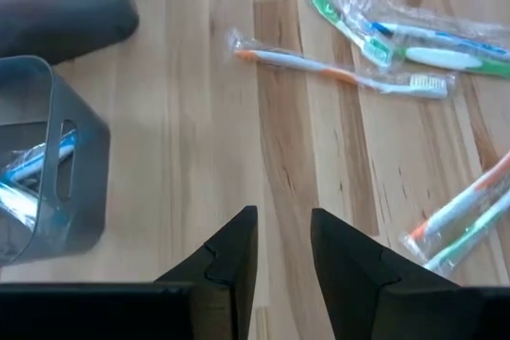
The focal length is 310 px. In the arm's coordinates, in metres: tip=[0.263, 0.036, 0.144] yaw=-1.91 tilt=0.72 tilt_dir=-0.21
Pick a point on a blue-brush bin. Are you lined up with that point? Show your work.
Blue-brush bin: at (23, 161)
Spot straight below the gripper: (295, 260)
Gap right in the picture ~ -0.231 m
Gap up in the picture ~ 0.083 m
Picture right, in the arm's axes = (cos(yaw), sin(yaw)) = (cos(-1.91), sin(-1.91)) = (-0.333, -0.943)
Picture up, in the arm's axes = (-sin(yaw), cos(yaw)) = (0.943, -0.333)
Move = gap right * picture right + gap up * picture up = -0.231 * (-0.333, -0.943) + 0.083 * (0.943, -0.333) = (0.155, 0.190) m
Target = tip + move = (0.263, 0.036) + (0.155, 0.190) = (0.418, 0.226) m
Length of the move = sqrt(0.155**2 + 0.190**2) = 0.245 m
Lined up (within 0.02 m)? 0.245 >= 0.02, so no
